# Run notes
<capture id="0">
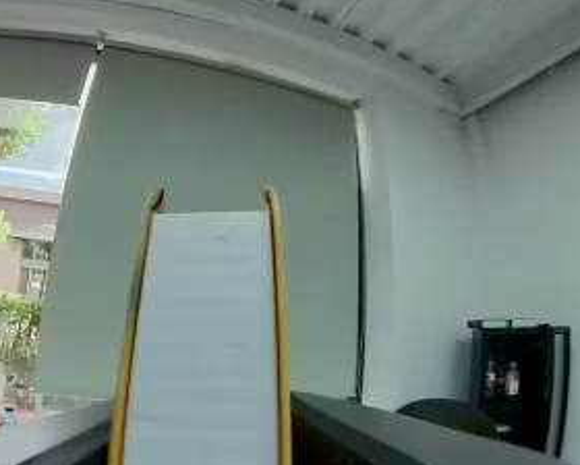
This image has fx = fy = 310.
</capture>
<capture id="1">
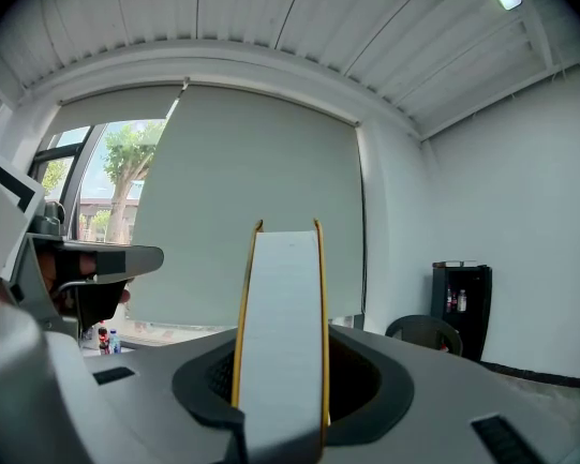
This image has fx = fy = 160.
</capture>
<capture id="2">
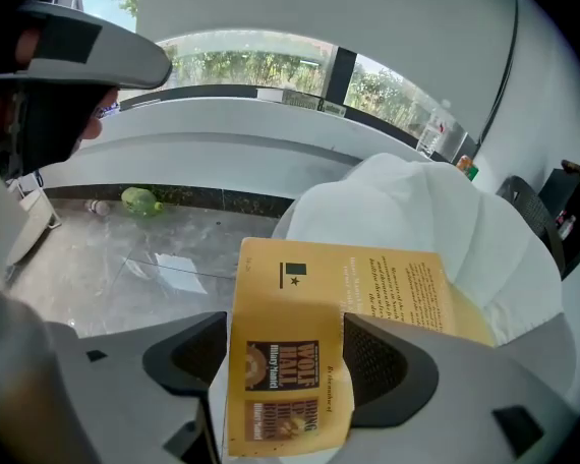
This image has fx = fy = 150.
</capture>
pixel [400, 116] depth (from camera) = 2 feet
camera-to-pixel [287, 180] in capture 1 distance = 4 feet
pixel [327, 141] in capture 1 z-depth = 5 feet
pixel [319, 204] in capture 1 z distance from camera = 4 feet
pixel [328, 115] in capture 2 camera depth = 1 foot
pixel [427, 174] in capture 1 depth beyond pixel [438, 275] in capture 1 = 2 feet
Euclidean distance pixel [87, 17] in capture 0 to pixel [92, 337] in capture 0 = 6 feet
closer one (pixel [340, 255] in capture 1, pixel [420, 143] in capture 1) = pixel [340, 255] in capture 1
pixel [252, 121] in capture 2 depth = 1 foot
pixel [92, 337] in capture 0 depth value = 4 feet
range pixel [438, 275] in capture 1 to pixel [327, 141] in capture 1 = 5 feet
